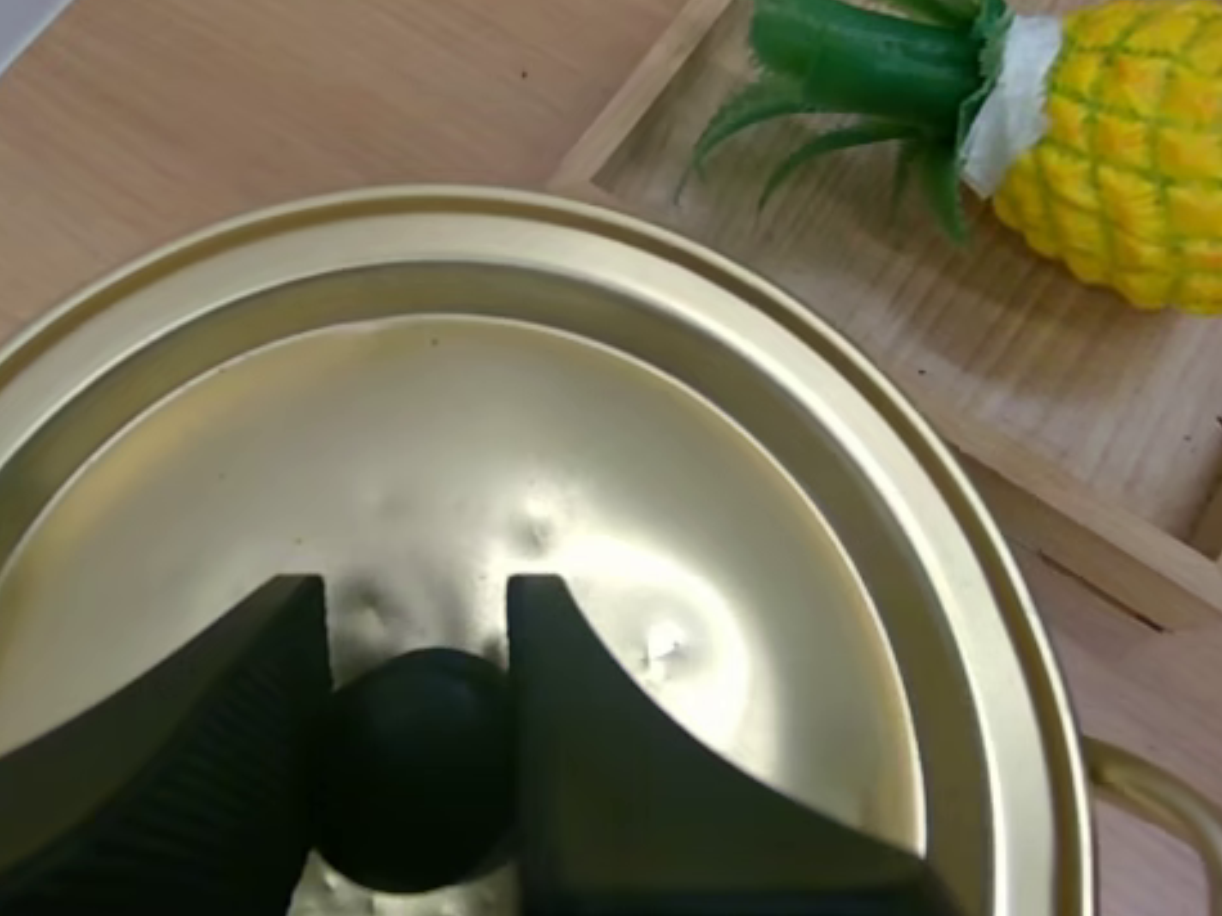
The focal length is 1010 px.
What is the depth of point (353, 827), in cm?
11.4
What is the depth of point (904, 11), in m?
0.204
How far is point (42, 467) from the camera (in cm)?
14.2
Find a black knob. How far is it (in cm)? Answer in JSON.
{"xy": [418, 747], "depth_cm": 11.4}
